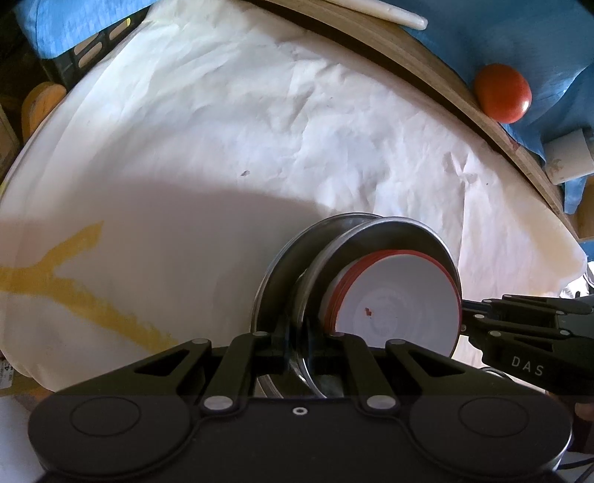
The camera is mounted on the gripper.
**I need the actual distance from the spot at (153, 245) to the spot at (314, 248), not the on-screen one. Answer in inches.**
4.3 inches.

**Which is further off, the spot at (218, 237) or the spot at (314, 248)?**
The spot at (218, 237).

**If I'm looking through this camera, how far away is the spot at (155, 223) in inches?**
6.8 inches.

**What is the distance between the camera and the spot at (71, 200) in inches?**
5.7 inches.

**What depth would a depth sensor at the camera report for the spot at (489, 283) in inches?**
11.2 inches.

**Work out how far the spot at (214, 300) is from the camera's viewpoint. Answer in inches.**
7.1 inches.

